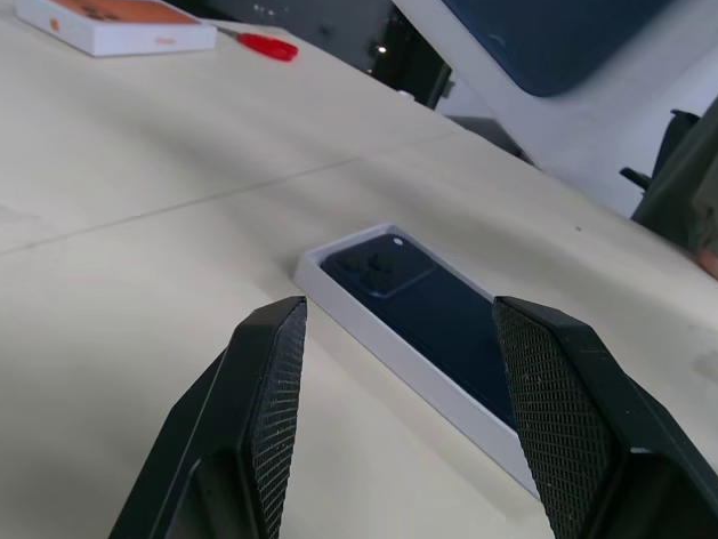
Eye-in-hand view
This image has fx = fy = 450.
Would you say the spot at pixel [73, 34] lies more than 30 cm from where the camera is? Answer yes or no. Yes
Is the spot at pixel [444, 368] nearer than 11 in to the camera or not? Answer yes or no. Yes
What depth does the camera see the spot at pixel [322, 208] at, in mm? About 335 mm
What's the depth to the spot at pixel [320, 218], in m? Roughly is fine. About 0.32 m
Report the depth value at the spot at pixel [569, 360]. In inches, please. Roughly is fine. About 3 in
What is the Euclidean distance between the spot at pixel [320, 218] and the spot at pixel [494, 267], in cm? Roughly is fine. About 14 cm
